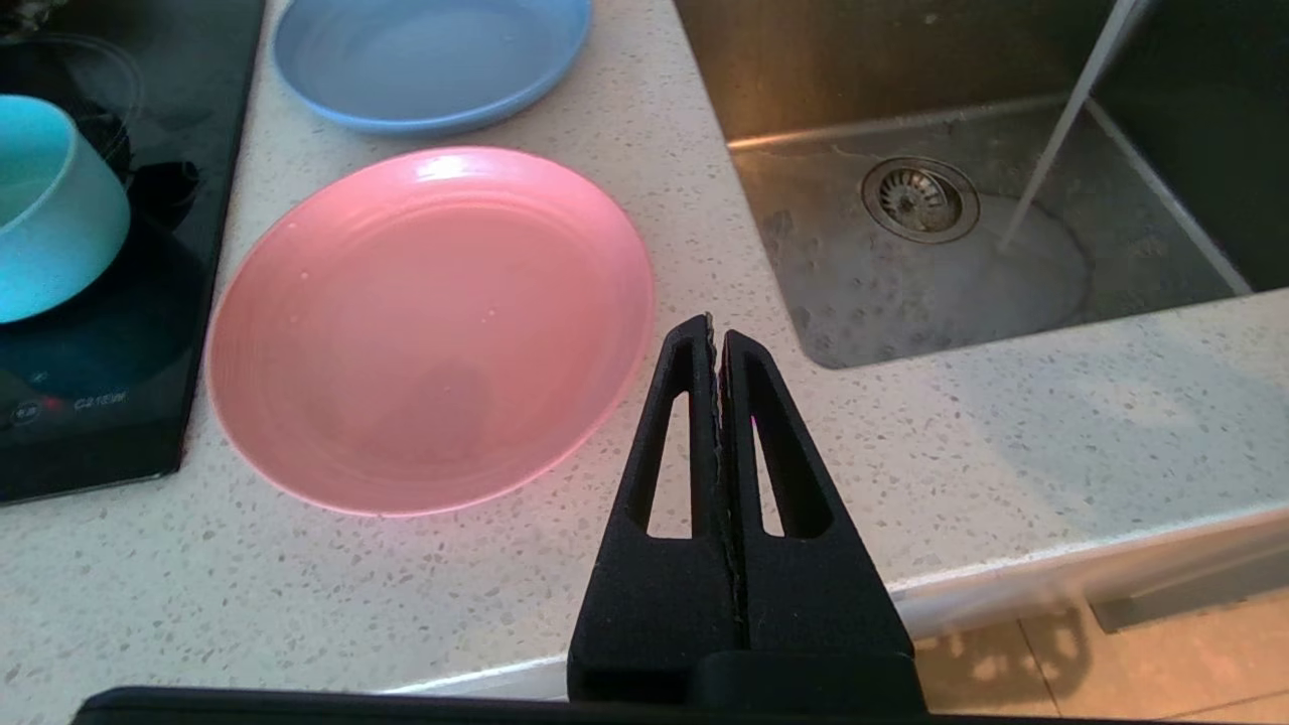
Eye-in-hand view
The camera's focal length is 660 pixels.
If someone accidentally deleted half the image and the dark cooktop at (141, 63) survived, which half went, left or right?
right
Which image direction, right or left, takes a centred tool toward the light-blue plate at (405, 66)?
left
